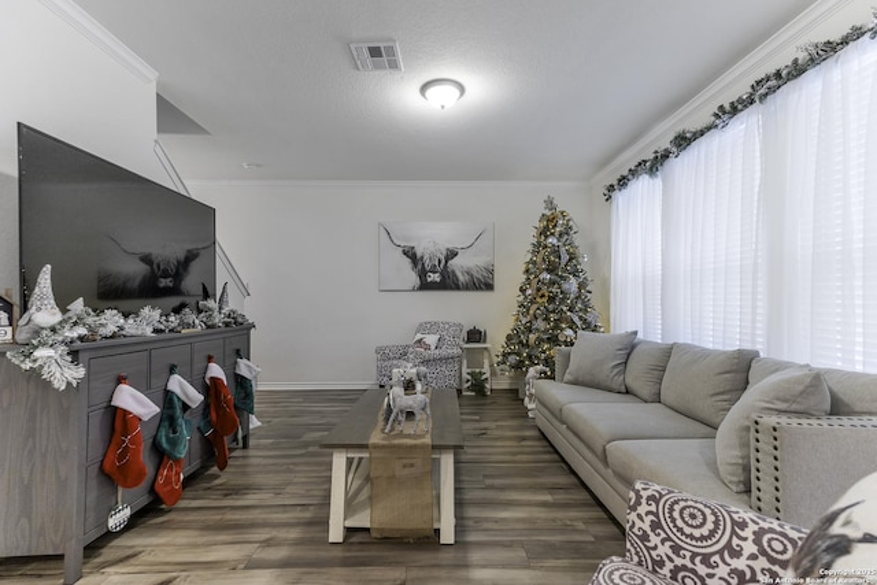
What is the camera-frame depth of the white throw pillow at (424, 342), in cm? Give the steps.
Opposite edges: (412, 341), (438, 343)
Physical span parallel to the image plane ~ 32.3 cm
Span in pixels = sqrt((438 - 412)**2 + (343 - 341)**2) = 26 px
Focal length ~ 400 px
Distance from the camera = focal length * physical span / span in pixels = 400 * 32.3 / 26 = 496.9 cm
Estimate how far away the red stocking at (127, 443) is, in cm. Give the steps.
Opposite edges: (137, 416), (119, 486)
Physical span parallel to the image plane ~ 34.4 cm
Span in pixels = sqrt((137 - 119)**2 + (486 - 416)**2) = 72 px
Distance from the camera = focal length * physical span / span in pixels = 400 * 34.4 / 72 = 191.1 cm
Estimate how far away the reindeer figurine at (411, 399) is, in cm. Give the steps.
Opposite edges: (416, 367), (416, 433)
Physical span parallel to the image plane ~ 35.0 cm
Span in pixels = 433 - 367 = 66 px
Distance from the camera = focal length * physical span / span in pixels = 400 * 35.0 / 66 = 212.1 cm
